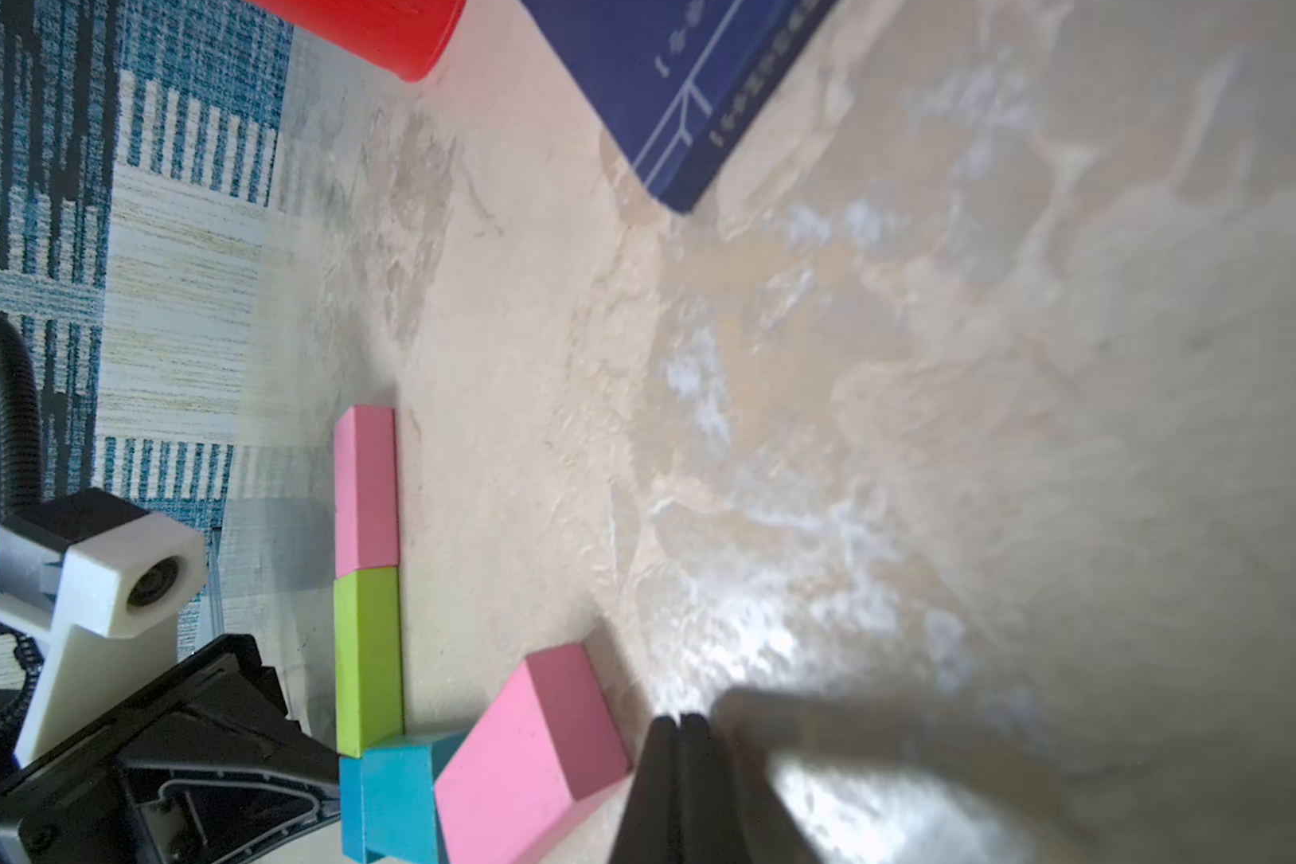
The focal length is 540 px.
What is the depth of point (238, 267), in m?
0.55
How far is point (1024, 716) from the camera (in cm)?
6.5
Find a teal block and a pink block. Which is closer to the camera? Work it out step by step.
Teal block: pixel (397, 770), depth ≈ 16.1 cm
Pink block: pixel (365, 428), depth ≈ 21.2 cm
Compare the depths: 16.1 < 21.2
Answer: teal block
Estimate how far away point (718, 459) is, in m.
0.10
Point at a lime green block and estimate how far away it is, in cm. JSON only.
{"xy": [370, 678], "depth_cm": 19.3}
